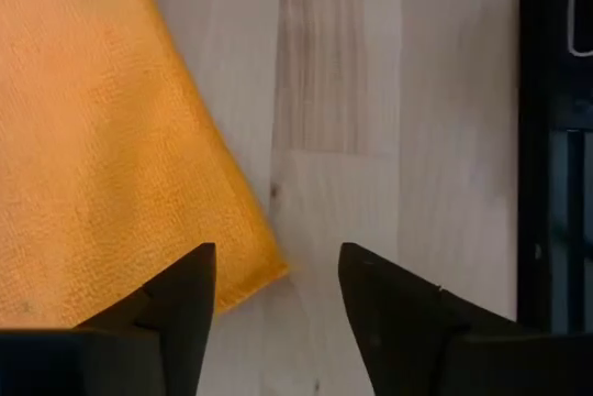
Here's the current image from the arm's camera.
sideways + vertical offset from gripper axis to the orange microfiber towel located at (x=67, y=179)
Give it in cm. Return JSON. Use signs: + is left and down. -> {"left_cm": 7.0, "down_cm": -2.2}
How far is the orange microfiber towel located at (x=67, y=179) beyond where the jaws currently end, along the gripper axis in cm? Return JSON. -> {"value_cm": 1.7}
